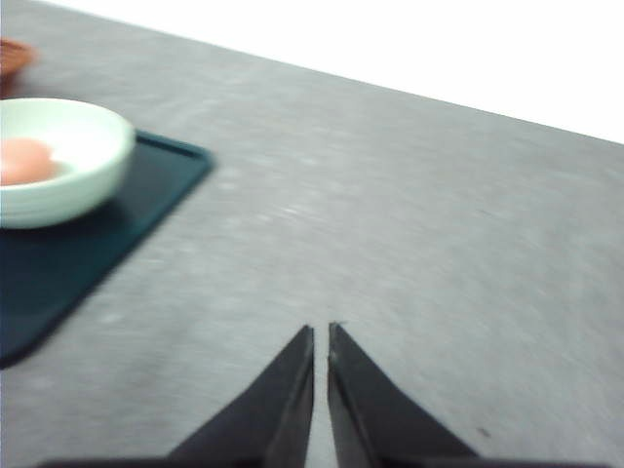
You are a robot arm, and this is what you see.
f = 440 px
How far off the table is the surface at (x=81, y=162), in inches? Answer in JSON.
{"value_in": 1.0}

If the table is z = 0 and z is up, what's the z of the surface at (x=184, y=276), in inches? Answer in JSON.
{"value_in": 0.0}

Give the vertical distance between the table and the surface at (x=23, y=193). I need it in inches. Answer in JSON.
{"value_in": 2.3}

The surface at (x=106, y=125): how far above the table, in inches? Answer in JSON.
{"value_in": 2.2}

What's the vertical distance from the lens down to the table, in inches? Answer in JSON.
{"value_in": 9.3}

